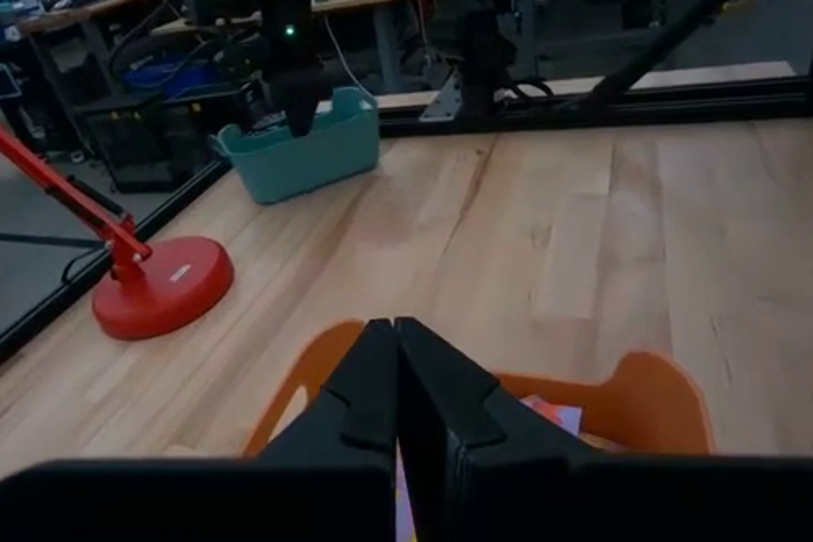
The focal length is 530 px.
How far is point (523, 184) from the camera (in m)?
0.58
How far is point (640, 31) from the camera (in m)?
2.56
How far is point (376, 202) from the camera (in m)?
0.63
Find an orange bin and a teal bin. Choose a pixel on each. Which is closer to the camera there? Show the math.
Orange bin: pixel (644, 408), depth ≈ 26.7 cm
Teal bin: pixel (287, 166), depth ≈ 66.3 cm
Depths: 26.7 < 66.3
Closer to the camera: orange bin
